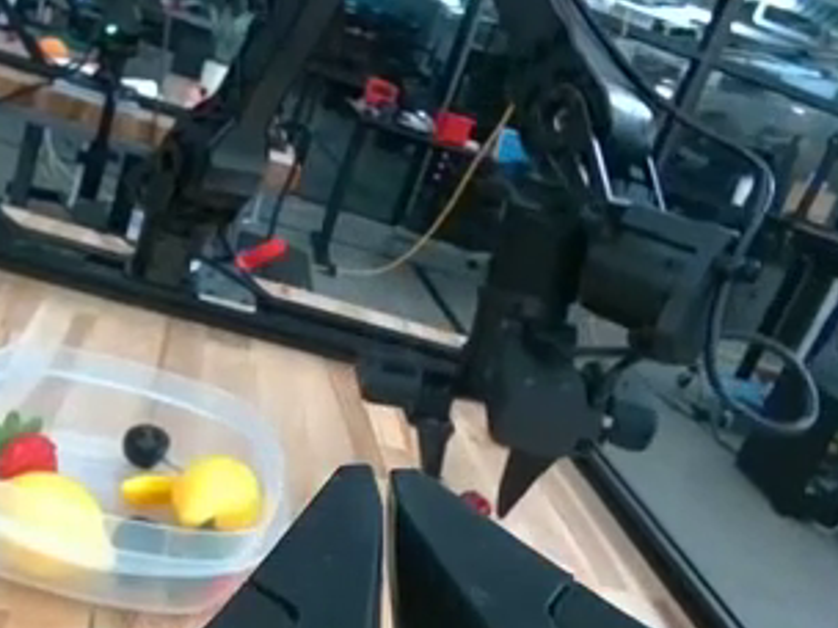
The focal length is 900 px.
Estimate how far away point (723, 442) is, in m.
3.787
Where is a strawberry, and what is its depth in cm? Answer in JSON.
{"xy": [20, 450], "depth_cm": 41.9}
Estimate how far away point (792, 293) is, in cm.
374.5
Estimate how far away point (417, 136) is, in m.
3.908
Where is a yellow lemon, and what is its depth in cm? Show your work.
Location: (216, 497)
Edge pixels: (172, 493), (260, 493)
Size in the image = 260 - 172 = 88 px
True size ≈ 4.4 cm
Depth = focal length · true size / size in the image = 900 · 4.4 / 88 = 45.0 cm
